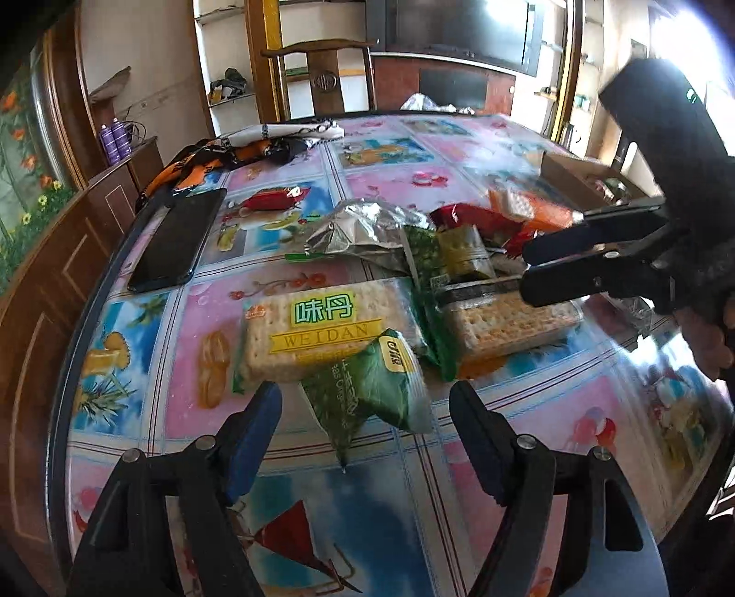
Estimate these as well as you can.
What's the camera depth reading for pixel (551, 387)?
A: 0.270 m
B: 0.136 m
B
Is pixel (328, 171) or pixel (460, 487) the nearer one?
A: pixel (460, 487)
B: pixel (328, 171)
A
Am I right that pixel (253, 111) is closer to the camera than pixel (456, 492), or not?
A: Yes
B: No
B
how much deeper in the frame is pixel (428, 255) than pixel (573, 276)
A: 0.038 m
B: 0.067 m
B
